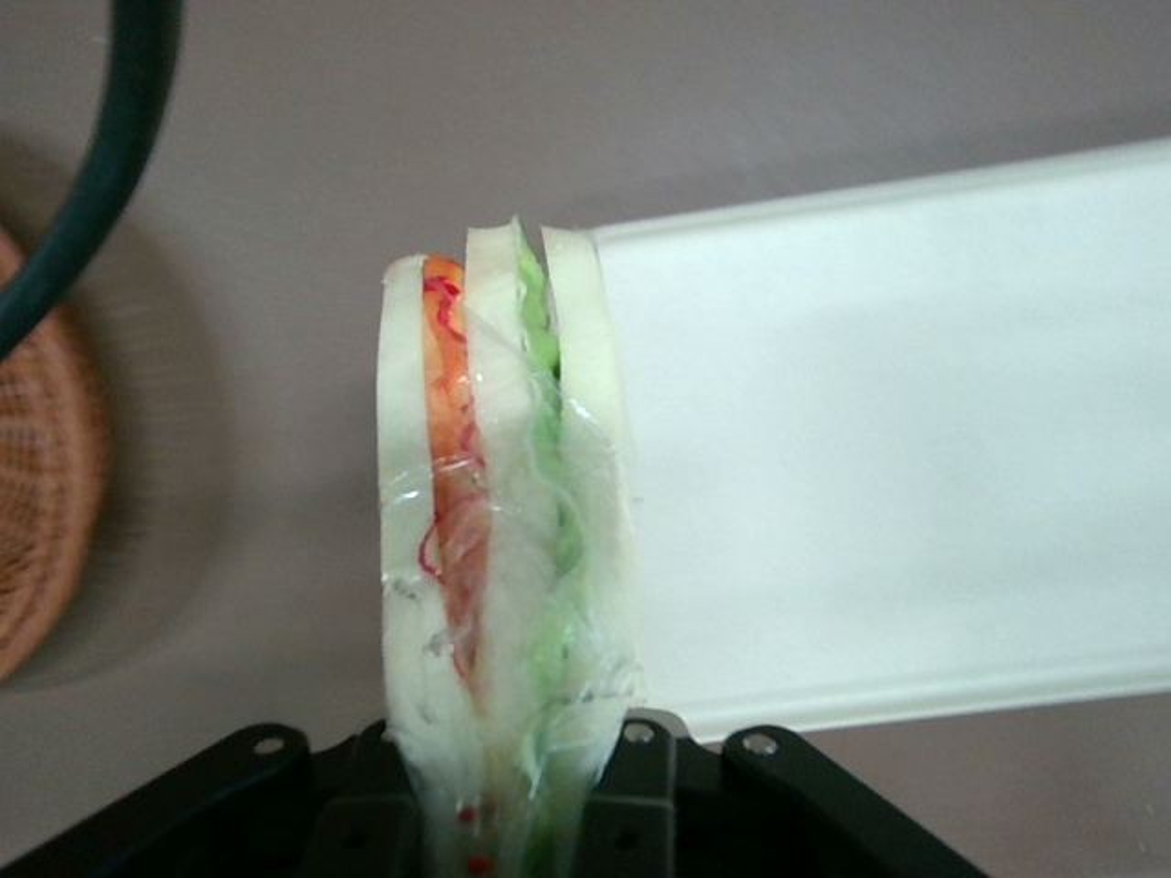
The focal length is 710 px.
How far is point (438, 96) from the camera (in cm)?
32.6
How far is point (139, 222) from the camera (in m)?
0.339
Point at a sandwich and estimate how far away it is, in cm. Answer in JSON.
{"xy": [504, 531], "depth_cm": 12.4}
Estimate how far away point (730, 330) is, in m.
0.342
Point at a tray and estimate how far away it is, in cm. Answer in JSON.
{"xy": [915, 439], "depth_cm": 34.9}
